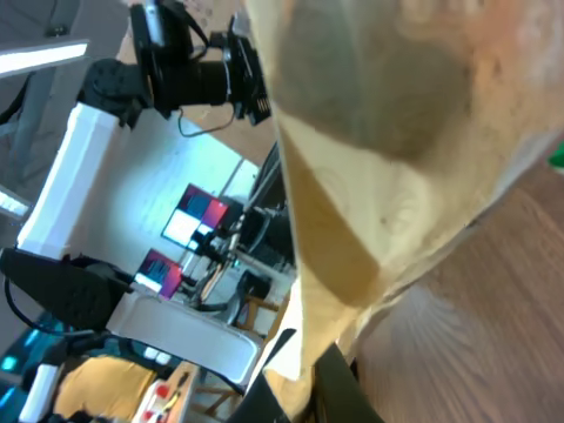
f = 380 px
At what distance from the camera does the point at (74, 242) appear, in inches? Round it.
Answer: 18 inches
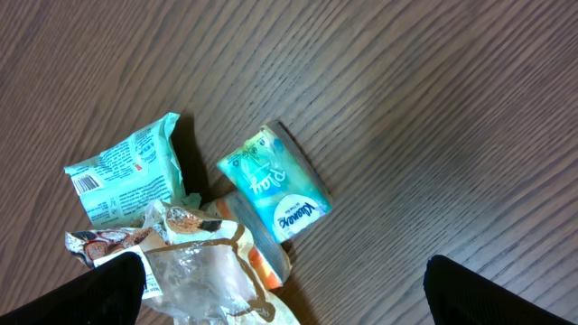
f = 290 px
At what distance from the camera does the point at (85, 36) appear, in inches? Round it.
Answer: 9 inches
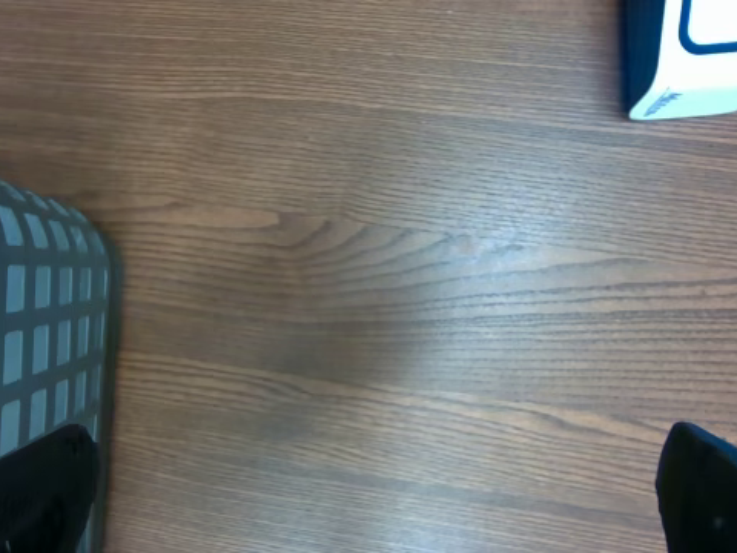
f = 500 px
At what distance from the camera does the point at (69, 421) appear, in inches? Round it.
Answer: 12 inches
